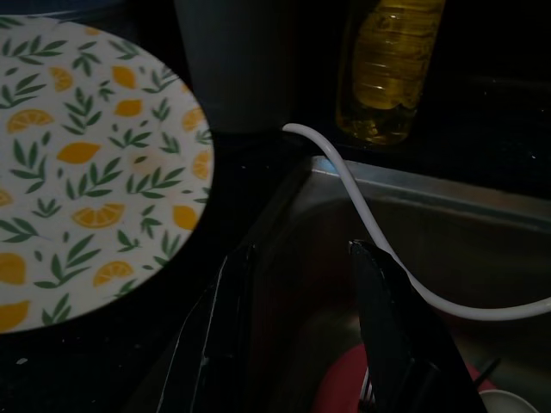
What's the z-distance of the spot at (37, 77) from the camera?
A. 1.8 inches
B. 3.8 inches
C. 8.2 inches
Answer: C
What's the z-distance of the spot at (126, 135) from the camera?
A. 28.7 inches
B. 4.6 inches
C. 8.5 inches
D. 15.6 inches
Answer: C
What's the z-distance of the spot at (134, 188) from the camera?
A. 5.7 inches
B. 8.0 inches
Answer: B
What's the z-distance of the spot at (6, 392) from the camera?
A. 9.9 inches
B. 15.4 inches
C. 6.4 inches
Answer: C
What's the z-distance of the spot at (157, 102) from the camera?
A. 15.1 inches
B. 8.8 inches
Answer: B
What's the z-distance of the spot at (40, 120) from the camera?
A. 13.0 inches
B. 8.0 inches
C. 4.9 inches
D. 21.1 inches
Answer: B
